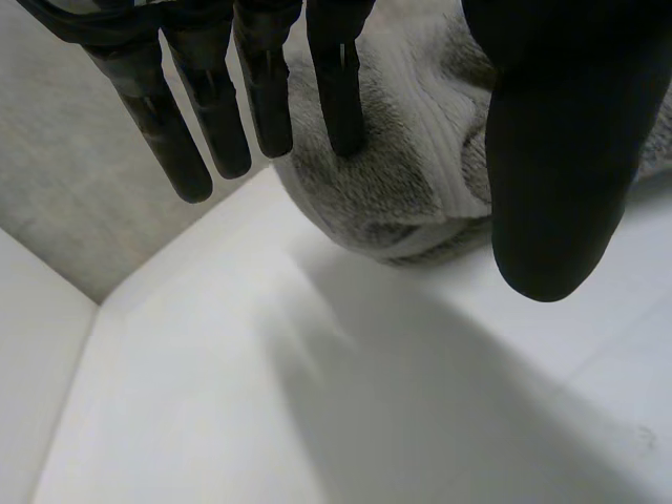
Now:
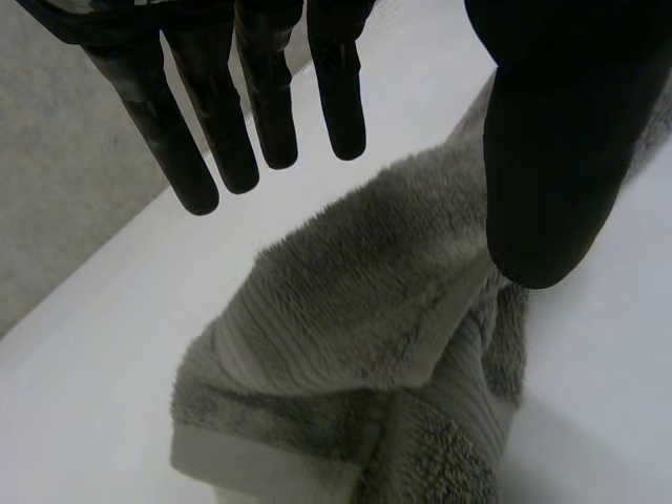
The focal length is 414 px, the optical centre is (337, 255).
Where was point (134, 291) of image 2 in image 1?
[252, 245]
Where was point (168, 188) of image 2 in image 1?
hidden
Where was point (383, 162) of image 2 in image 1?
hidden
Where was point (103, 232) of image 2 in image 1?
[220, 189]
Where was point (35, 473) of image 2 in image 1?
[136, 428]
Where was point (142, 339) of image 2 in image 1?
[261, 295]
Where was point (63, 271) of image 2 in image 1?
[178, 225]
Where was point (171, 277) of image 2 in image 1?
[297, 230]
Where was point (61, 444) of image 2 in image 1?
[165, 401]
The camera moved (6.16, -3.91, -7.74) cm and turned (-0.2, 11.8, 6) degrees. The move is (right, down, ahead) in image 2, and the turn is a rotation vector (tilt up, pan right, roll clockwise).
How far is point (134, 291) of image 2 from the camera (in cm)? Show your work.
Match in image 1: (252, 245)
Lens distortion: small
Corrected for the turn = (252, 245) rotated by (0.2, -11.8, -6) degrees = (157, 257)
Shift in y = 257 - 291 = -34 px
Pixels from centre = 257 - 255 = 2 px
Depth = (focal length * move down - pixels from centre * move ahead) / shift = (414 * (-3.91) - 2 * (-7.74)) / (-34) = (-1618.74 - (-15.48)) / (-34) = -1603.26 / (-34) = 47.2 cm
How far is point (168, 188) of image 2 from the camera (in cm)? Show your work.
Match in image 1: hidden, so can't triangulate
Estimated depth ≈ 66.3 cm
